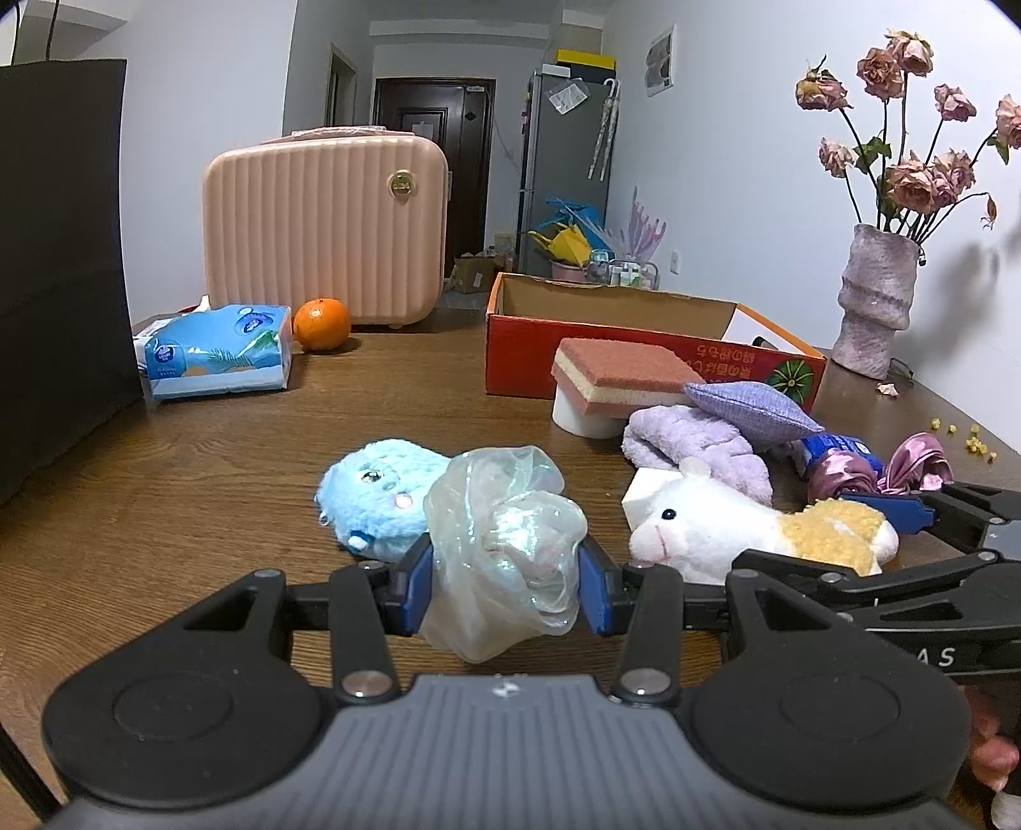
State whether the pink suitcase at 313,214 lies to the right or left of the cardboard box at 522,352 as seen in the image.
Left.
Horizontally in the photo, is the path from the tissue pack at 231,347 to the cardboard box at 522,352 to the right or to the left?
Right.
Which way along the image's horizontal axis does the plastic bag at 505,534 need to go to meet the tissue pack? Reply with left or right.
Left.
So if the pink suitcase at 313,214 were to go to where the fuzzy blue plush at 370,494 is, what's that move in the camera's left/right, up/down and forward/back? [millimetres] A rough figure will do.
Right: 156 mm / down: 270 mm / back: 258 mm.
